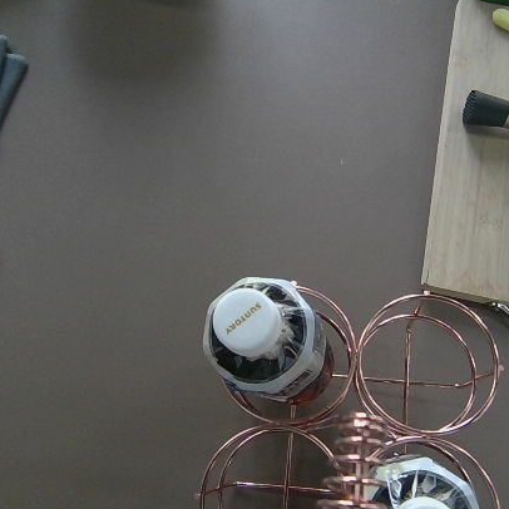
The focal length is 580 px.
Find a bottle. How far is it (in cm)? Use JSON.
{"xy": [265, 342], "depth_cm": 30.9}
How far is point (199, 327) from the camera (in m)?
0.488
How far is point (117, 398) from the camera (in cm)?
46.4
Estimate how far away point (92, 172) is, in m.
0.525
